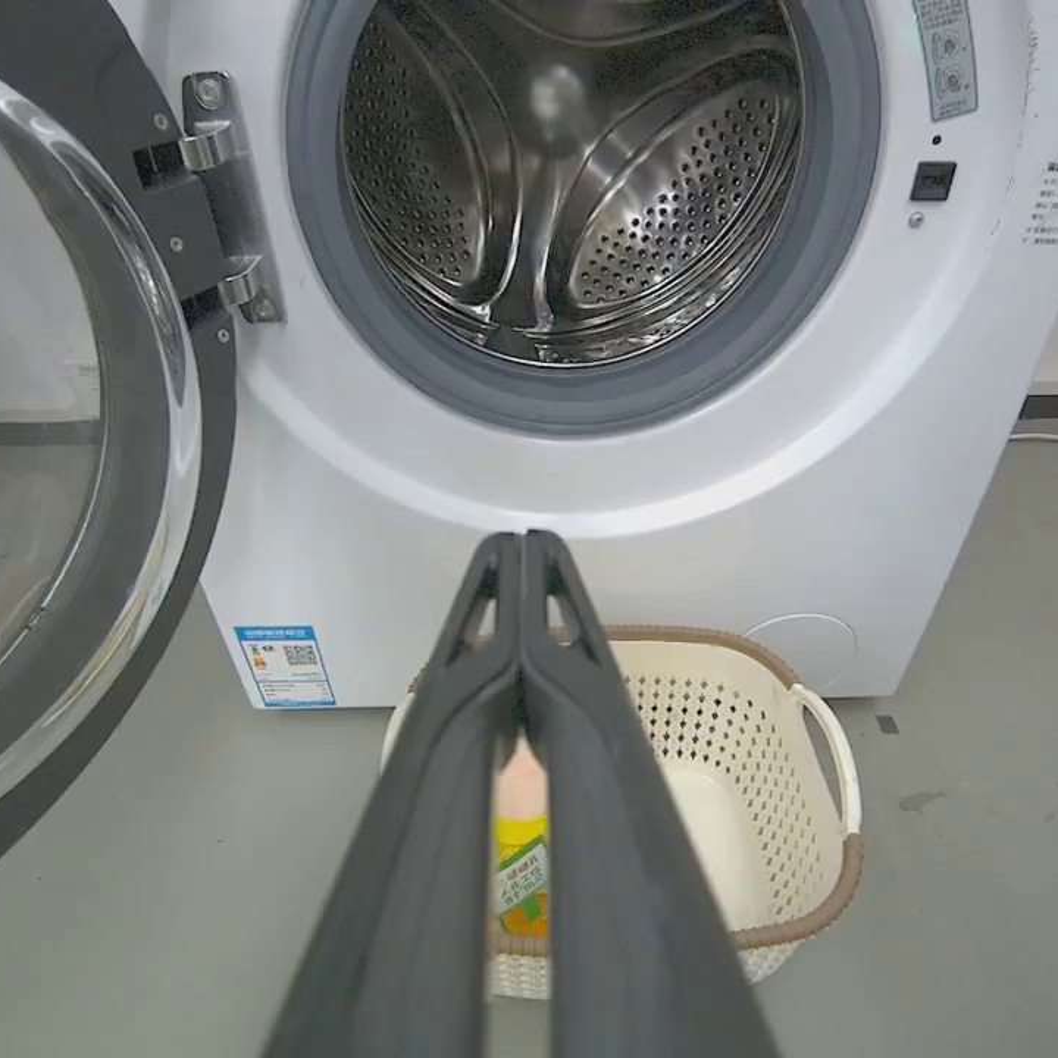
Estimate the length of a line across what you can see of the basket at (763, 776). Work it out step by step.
Physical span ≈ 22.7 cm
Edge pixels: (703, 630), (825, 926)
Span in the image = sqrt((825 - 703)^2 + (926 - 630)^2) = 320 px
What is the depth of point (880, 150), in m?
0.40
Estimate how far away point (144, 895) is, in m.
0.57
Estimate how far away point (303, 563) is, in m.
0.56
